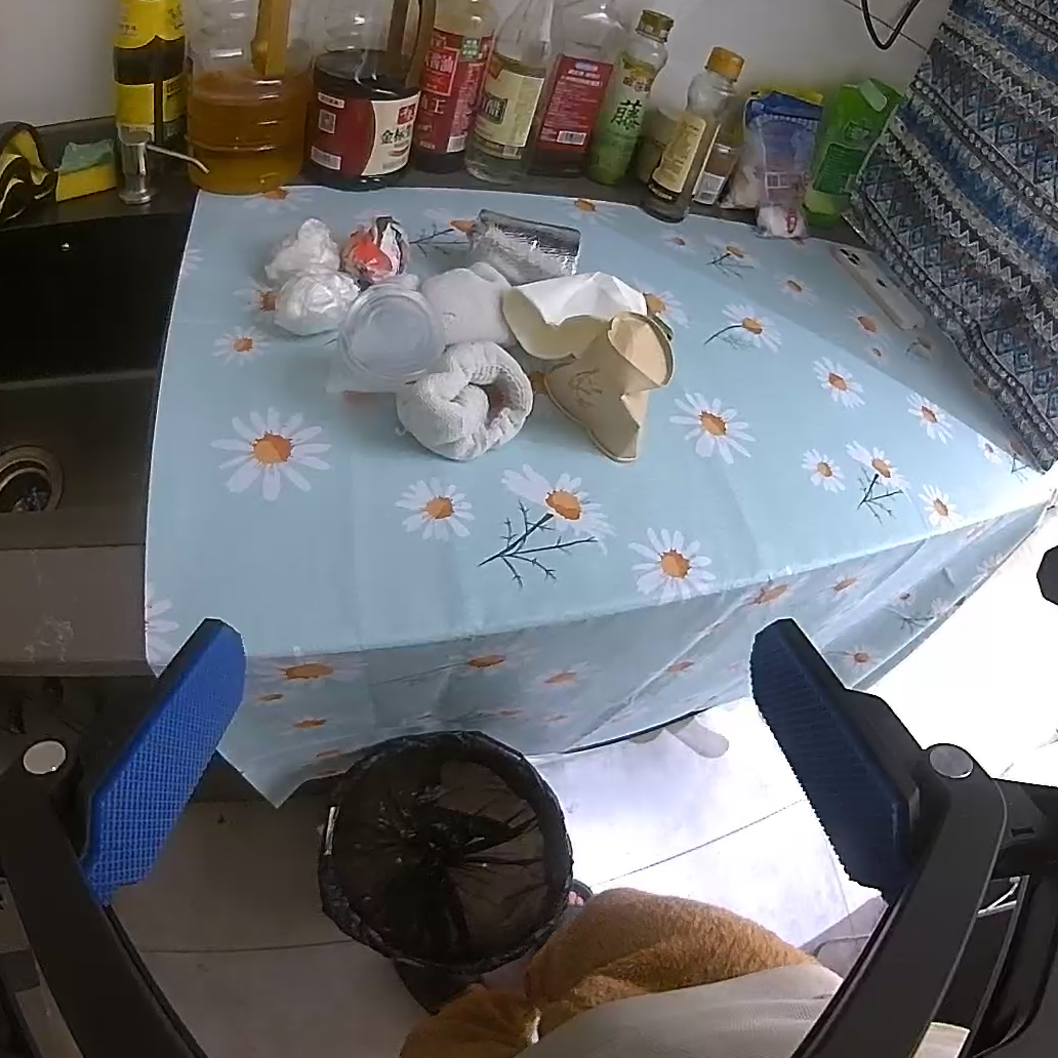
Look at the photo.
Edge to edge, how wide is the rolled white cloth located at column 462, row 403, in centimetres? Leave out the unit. 7.3
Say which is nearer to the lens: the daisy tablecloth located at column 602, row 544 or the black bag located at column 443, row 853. daisy tablecloth
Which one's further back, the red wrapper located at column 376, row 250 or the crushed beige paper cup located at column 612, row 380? red wrapper
